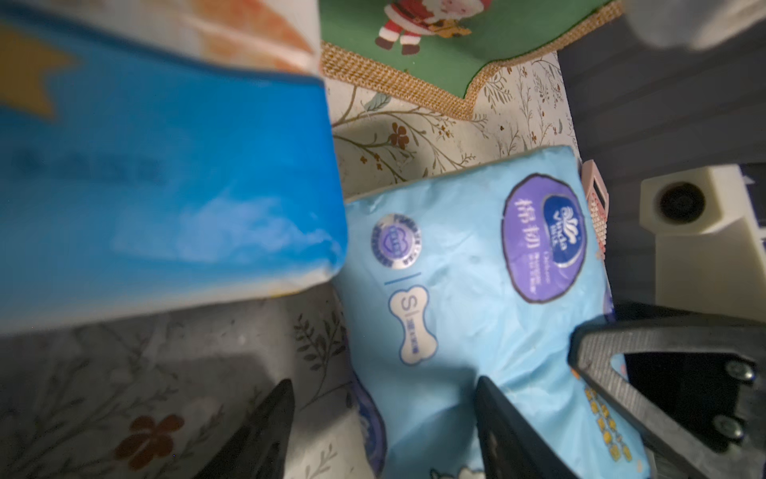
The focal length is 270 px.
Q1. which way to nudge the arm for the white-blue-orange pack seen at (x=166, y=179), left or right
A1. left

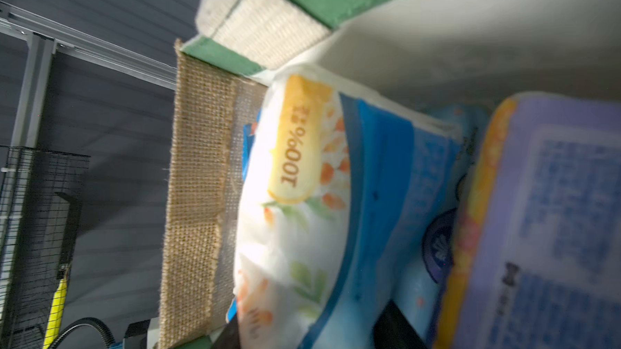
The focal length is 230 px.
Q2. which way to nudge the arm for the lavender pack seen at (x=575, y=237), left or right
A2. right

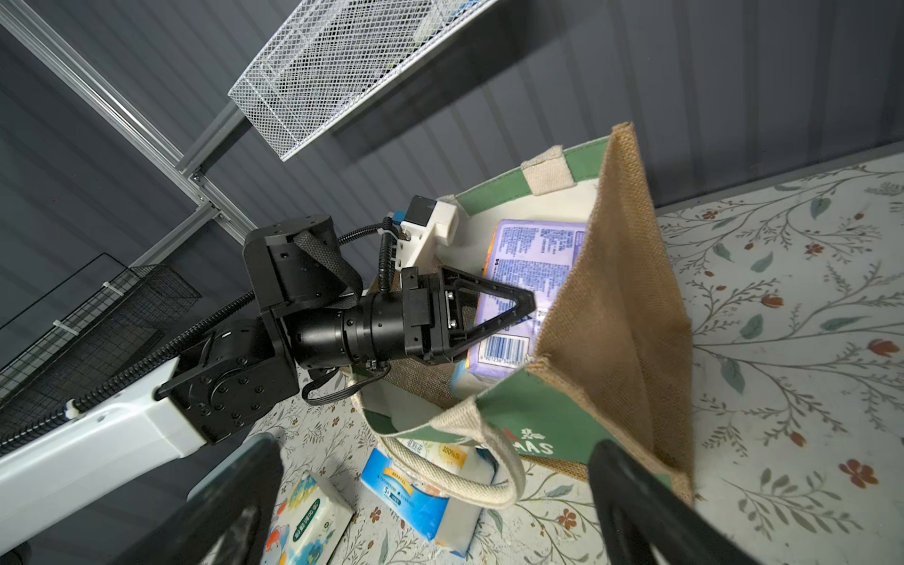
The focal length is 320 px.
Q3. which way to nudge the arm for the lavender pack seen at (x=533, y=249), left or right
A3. right

